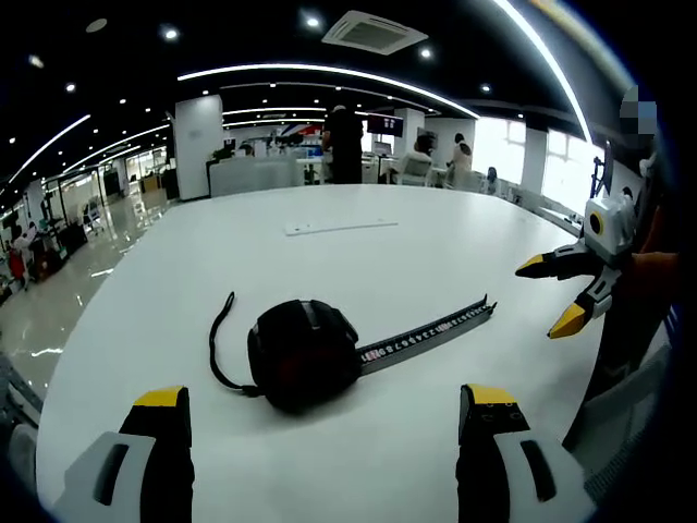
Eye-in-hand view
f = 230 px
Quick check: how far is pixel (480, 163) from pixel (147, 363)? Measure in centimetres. approx 644.1 centimetres
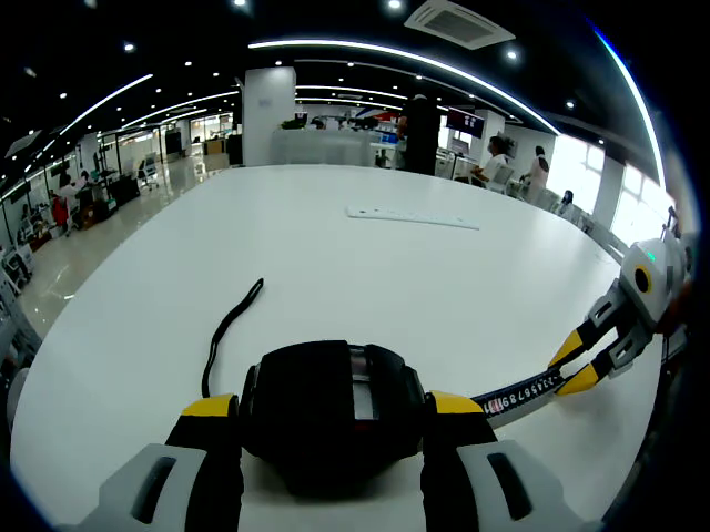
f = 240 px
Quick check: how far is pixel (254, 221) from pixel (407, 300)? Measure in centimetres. approx 28.7 centimetres
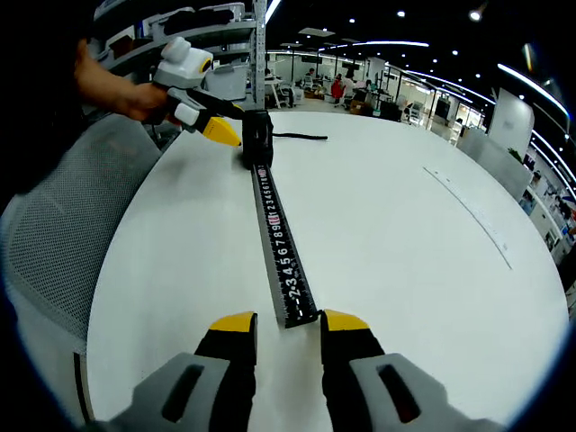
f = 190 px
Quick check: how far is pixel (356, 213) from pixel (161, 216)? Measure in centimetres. approx 24.6 centimetres
